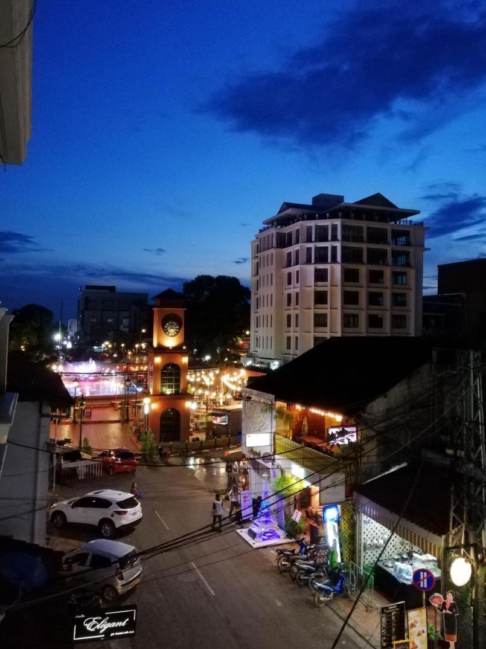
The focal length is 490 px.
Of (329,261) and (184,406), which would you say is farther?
(329,261)

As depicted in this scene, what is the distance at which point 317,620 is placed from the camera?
47.6 ft

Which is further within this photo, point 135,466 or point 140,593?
point 135,466

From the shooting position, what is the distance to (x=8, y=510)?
655 inches

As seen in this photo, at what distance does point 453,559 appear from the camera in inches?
437

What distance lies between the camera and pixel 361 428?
606 inches

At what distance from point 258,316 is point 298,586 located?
42.6m

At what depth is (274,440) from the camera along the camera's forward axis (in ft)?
72.5

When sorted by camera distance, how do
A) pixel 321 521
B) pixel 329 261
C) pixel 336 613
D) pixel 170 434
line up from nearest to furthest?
pixel 336 613 → pixel 321 521 → pixel 170 434 → pixel 329 261

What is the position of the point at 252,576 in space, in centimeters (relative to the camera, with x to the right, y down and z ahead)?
(34, 864, 1726)

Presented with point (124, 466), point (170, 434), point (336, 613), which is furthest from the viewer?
point (170, 434)

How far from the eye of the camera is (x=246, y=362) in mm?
61423

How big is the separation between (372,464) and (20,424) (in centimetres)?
1194

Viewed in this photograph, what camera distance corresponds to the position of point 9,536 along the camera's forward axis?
1524 centimetres

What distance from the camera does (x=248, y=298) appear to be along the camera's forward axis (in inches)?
3117

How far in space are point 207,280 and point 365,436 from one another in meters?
63.1

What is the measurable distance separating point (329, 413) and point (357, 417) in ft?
3.54

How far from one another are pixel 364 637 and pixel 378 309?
39204 mm

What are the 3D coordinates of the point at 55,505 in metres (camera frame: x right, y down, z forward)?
(-8.10, 7.83, 21.99)

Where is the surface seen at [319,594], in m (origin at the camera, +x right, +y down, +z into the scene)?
(2.39, 8.37, 15.53)

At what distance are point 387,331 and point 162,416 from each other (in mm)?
24952

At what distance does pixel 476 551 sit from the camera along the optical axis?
1084cm

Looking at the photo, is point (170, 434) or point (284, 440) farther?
point (170, 434)
